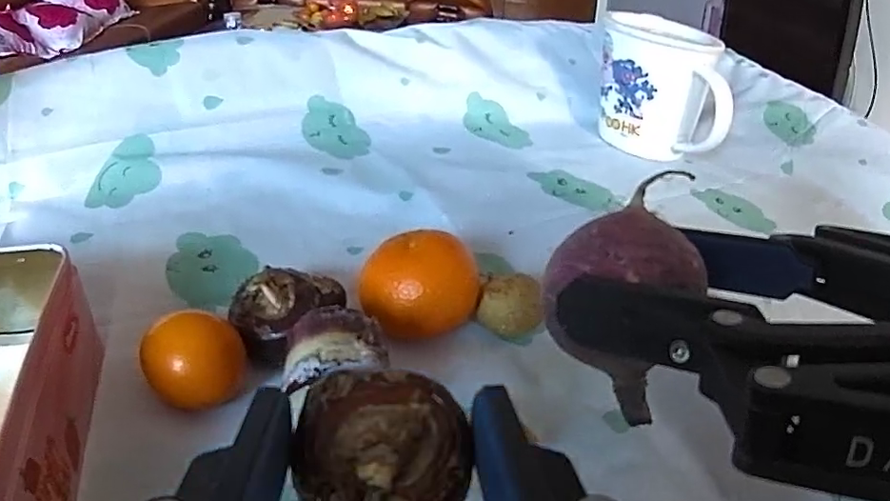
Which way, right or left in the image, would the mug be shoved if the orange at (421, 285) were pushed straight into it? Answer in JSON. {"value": "right"}
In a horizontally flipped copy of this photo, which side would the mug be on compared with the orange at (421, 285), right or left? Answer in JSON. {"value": "left"}
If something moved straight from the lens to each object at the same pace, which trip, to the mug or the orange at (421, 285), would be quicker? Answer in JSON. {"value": "the orange"}
